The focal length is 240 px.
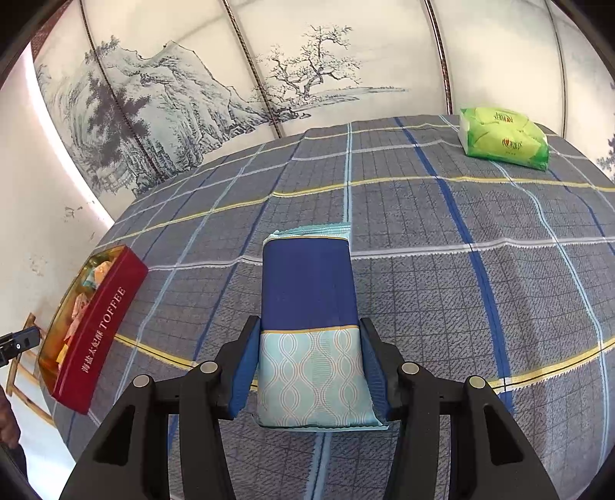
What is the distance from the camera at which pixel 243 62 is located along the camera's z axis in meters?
0.461

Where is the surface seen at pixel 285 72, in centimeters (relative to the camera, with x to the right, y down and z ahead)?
(-6.1, -49.8, 48.1)

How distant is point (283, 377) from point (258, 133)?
698 millimetres

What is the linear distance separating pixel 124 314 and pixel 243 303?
0.191 m

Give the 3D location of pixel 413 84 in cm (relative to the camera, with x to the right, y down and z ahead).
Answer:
(26.8, -44.8, 43.5)

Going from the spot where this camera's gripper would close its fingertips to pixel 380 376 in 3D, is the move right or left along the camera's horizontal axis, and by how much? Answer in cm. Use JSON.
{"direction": "right", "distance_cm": 2.5}

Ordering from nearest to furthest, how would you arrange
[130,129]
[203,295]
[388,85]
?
[203,295] < [388,85] < [130,129]

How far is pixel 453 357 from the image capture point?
111mm

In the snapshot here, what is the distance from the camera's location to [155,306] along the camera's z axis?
0.727ft

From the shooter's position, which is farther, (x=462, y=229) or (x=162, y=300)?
(x=162, y=300)

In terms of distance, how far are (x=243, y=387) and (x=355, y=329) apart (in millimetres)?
61

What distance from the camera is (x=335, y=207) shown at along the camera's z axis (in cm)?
24.1

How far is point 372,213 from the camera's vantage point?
0.718ft

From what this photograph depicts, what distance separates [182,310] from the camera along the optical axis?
204 mm

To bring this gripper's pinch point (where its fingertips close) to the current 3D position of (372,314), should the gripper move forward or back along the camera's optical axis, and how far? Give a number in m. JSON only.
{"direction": "forward", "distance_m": 0.020}

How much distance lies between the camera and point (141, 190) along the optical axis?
0.779 m

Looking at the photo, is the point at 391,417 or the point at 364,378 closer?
the point at 391,417

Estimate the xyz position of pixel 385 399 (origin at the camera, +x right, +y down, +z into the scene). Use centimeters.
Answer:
(2.5, 4.6, 6.6)

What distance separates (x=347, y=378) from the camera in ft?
0.321

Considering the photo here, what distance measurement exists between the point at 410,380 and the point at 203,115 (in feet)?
2.598

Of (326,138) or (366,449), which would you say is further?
(326,138)

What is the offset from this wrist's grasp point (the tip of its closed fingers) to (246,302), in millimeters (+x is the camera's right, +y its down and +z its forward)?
(-52, -3, 59)

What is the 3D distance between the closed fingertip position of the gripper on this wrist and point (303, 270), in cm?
3.1

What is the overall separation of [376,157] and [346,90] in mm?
355

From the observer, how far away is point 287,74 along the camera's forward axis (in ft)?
1.591

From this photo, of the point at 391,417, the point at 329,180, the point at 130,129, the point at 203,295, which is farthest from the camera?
the point at 130,129

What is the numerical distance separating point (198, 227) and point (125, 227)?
380 mm
